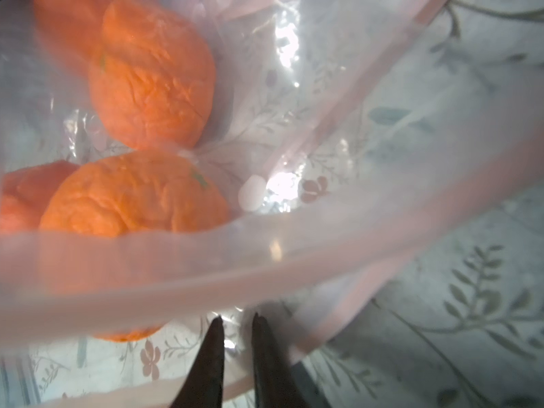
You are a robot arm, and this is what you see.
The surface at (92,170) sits 8 centimeters from the camera.
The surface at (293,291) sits 10 centimeters from the camera.
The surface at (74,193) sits 8 centimeters from the camera.
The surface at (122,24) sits 9 centimeters from the camera.
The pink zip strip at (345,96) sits 10 centimeters from the camera.
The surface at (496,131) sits 8 centimeters from the camera.
